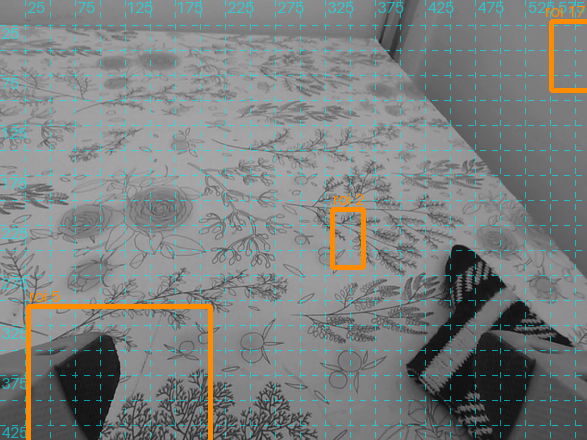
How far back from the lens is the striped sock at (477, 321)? 17.8cm
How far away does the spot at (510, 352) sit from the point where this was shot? 8.0cm
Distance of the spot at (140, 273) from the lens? 19.2cm
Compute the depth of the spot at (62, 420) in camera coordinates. 7.4cm
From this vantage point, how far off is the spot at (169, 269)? 19.6cm
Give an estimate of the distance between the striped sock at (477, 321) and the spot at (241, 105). 24.6cm
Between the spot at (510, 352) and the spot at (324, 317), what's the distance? 11.5cm
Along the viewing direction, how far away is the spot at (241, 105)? 31.7cm
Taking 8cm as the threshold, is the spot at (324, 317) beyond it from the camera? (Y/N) Y
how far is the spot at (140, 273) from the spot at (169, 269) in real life 1.5cm
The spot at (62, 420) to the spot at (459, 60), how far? 51.1cm
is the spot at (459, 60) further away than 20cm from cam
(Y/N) Y
